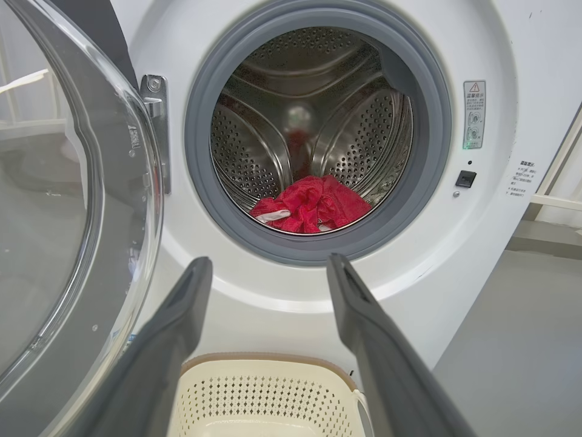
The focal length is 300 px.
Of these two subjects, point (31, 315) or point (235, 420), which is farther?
point (235, 420)

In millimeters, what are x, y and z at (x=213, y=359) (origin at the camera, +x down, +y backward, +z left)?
(214, -445, 118)

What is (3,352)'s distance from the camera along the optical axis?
171 millimetres

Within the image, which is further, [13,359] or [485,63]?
[485,63]

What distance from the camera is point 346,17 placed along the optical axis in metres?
0.284

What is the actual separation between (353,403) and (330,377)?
4.8cm

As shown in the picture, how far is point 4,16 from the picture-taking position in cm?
13.2

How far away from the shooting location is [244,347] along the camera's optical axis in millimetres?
473

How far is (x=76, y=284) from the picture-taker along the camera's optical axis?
0.232m

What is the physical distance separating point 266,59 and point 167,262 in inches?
16.20

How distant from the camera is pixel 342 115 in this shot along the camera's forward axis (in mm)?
635

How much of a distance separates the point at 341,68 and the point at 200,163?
1.202ft

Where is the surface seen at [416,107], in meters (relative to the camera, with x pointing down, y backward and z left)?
(-0.139, -0.371, -0.156)

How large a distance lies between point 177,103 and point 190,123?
0.025 meters

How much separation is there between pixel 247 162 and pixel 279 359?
1.283ft

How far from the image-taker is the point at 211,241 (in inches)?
15.62

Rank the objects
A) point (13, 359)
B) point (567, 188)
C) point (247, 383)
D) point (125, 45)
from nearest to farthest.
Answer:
point (13, 359) < point (125, 45) < point (247, 383) < point (567, 188)

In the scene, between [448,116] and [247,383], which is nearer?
[448,116]

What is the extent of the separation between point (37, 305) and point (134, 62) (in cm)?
23.7

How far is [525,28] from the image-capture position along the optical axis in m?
0.287

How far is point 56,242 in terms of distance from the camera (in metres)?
0.207

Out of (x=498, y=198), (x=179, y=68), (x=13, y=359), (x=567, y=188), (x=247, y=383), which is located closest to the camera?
(x=13, y=359)

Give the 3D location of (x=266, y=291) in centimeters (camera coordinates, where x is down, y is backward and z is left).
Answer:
(11.0, -44.4, 3.7)
